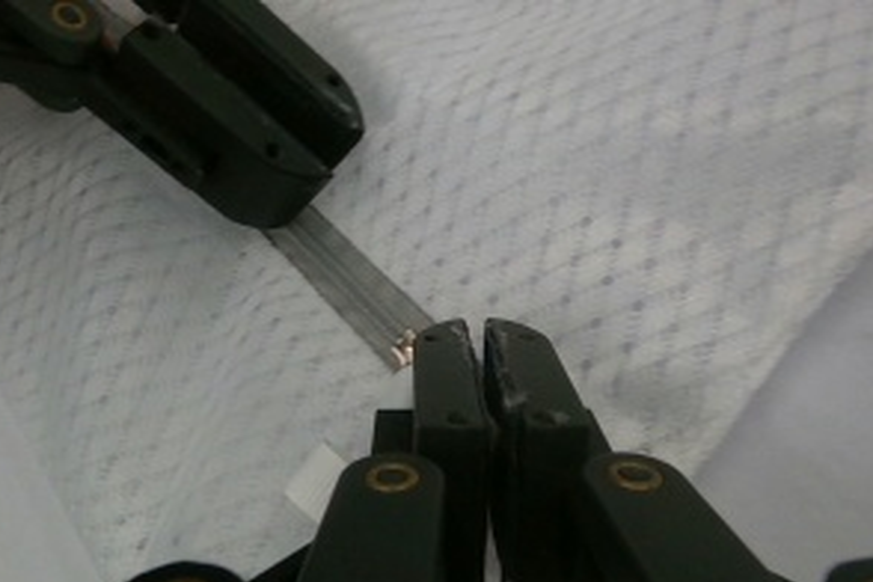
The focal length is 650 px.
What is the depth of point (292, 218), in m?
0.130
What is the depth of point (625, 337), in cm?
10.8
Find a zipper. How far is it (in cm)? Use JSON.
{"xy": [372, 304], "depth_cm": 12.7}
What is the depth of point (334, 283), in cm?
13.1
